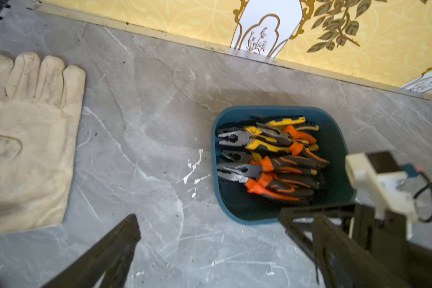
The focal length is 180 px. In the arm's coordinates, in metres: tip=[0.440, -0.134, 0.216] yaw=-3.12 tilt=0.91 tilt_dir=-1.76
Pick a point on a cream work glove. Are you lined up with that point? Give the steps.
Cream work glove: at (16, 140)
Going straight down, the gripper lands at: (189, 213)
Gap right in the picture ~ -0.247 m
Gap up in the picture ~ 0.088 m
Picture right, in the arm's axes = (cos(yaw), sin(yaw)) = (cos(-3.12), sin(-3.12)) = (-1.000, -0.022)
Picture up, in the arm's axes = (-sin(yaw), cos(yaw)) = (0.022, -1.000)
Move = gap right * picture right + gap up * picture up = -0.247 * (-1.000, -0.022) + 0.088 * (0.022, -1.000) = (0.249, -0.083) m
New position = tip + move = (0.440, -0.134) + (0.249, -0.083) = (0.689, -0.217) m
Distance to move = sqrt(0.249**2 + (-0.083)**2) = 0.262 m
Lined up (within 0.02 m)? 0.262 >= 0.02, so no
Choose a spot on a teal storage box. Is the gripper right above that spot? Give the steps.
Teal storage box: at (338, 146)
Going straight down, the gripper lands at: (189, 213)
Gap right in the picture ~ 0.240 m
Gap up in the picture ~ 0.097 m
Picture right, in the arm's axes = (cos(yaw), sin(yaw)) = (cos(-3.12), sin(-3.12)) = (-1.000, -0.022)
Picture up, in the arm's axes = (-sin(yaw), cos(yaw)) = (0.022, -1.000)
Move = gap right * picture right + gap up * picture up = 0.240 * (-1.000, -0.022) + 0.097 * (0.022, -1.000) = (-0.238, -0.102) m
New position = tip + move = (0.440, -0.134) + (-0.238, -0.102) = (0.202, -0.236) m
Distance to move = sqrt((-0.238)**2 + (-0.102)**2) = 0.259 m
Lined up (within 0.02 m)? 0.259 >= 0.02, so no
